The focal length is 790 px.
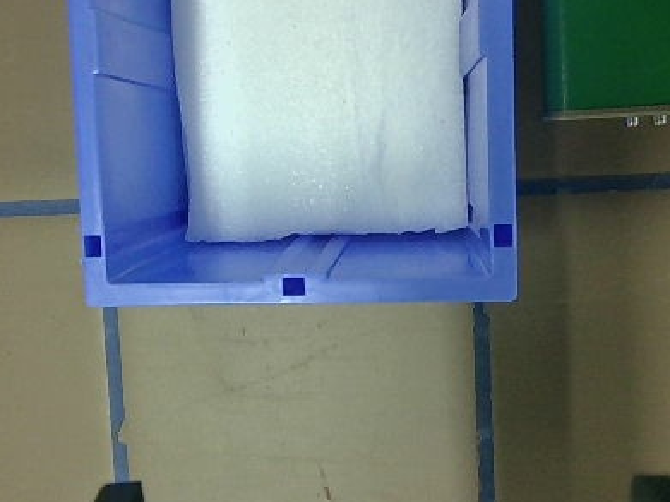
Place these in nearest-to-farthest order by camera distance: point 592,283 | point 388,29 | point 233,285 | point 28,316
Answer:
point 233,285
point 388,29
point 592,283
point 28,316

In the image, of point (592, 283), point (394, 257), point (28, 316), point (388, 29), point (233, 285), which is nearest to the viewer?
point (233, 285)

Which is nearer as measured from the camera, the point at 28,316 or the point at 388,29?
the point at 388,29

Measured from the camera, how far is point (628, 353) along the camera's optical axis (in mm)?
495

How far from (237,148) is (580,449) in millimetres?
283

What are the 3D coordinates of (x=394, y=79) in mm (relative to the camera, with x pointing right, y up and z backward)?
(34, 98, -450)

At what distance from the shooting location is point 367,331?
0.507m

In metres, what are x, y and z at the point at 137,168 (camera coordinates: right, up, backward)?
(-0.102, 0.042, -0.407)

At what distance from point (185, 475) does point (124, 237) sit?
8.27 inches

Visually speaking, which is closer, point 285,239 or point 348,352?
point 285,239

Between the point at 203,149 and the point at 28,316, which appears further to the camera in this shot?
the point at 28,316

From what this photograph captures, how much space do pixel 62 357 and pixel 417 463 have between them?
0.243 meters

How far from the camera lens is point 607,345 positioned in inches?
19.51

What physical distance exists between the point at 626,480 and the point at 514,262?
0.761 ft

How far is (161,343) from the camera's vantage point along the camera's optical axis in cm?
52.0

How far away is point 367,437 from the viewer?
0.517m

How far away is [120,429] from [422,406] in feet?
0.655

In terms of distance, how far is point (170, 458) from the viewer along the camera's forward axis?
531 mm

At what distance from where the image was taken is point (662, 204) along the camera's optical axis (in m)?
0.481

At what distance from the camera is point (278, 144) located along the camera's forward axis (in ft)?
1.509

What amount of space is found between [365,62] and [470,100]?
0.225 feet

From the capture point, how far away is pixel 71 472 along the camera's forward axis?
1.767 ft

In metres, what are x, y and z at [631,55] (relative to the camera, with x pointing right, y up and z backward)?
(0.150, 0.099, -0.400)
